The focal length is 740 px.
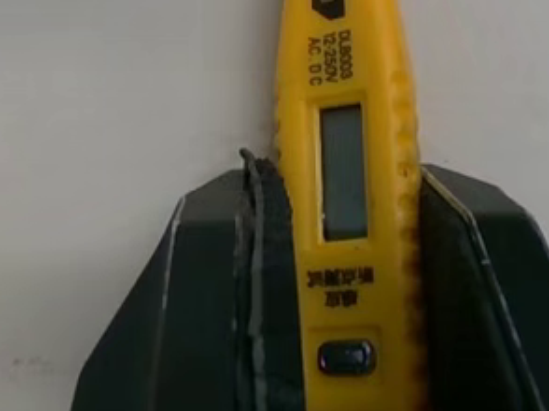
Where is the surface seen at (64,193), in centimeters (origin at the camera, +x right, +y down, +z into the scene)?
(-2.8, -0.2, 10.0)

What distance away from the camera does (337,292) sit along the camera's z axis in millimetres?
87

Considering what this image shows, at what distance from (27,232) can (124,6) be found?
3.5 centimetres

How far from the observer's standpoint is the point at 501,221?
7.5 cm

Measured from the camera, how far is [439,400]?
0.081m

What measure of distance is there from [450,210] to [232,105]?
3.5cm

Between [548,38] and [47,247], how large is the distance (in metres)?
0.074

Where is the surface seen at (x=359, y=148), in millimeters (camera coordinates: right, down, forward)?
(11, -7, 91)

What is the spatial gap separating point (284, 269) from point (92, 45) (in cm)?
5.1

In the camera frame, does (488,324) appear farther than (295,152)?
No

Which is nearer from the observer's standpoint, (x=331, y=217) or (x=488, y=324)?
(x=488, y=324)

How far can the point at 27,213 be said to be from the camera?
10.0cm

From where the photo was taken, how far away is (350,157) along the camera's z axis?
0.300 feet

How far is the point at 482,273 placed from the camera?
6.9cm

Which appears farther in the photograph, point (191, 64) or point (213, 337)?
point (191, 64)

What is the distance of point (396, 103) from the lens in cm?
9.3

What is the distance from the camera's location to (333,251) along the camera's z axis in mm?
89

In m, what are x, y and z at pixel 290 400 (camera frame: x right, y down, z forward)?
(0.001, 0.016, 0.062)

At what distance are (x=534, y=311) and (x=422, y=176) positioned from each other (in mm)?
30

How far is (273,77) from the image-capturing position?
101 millimetres

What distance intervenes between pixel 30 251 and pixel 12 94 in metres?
0.023
